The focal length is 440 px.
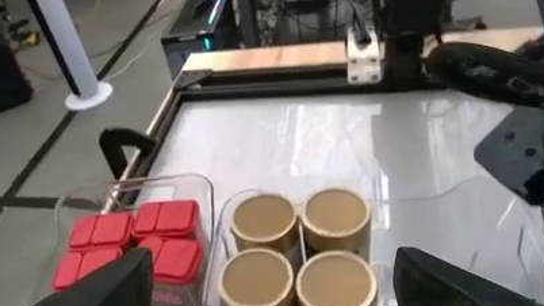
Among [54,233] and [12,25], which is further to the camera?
[12,25]

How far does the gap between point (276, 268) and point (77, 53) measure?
259.6 centimetres

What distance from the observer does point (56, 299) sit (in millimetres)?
70

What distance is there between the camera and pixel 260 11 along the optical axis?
8.009 ft

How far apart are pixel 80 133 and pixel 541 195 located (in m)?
2.524

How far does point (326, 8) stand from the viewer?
252.2 cm

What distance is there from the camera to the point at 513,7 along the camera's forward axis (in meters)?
2.447

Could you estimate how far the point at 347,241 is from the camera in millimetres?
352

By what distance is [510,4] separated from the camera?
97.55 inches

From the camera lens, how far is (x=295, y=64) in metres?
0.809

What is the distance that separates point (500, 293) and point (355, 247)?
282 millimetres

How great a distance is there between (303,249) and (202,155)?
0.310m

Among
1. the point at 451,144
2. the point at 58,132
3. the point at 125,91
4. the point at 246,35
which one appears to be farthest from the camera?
the point at 125,91

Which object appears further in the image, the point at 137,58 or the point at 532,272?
the point at 137,58

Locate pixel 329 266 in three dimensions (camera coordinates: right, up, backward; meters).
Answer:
(0.043, -0.085, -0.328)

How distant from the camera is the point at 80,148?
2324mm

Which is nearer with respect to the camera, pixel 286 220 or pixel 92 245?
pixel 286 220

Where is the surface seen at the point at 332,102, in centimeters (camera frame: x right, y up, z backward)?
(9.3, 7.8, -70.8)

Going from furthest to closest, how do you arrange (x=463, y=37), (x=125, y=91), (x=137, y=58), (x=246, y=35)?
1. (x=137, y=58)
2. (x=125, y=91)
3. (x=246, y=35)
4. (x=463, y=37)

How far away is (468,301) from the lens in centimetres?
7.8

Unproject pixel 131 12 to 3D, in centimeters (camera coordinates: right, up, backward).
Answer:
(-123.1, 122.0, -386.4)

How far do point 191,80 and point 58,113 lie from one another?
7.268 feet
